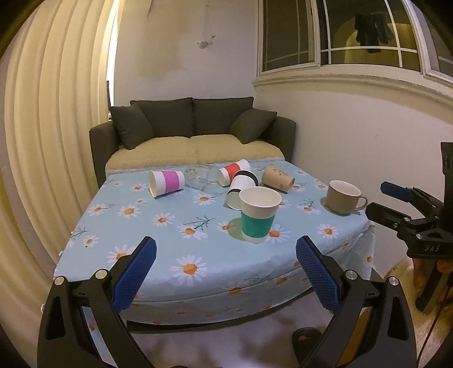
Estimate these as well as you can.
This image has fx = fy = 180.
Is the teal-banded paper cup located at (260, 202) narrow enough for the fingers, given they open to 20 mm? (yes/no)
no
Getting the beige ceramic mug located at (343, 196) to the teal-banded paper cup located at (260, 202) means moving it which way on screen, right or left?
left
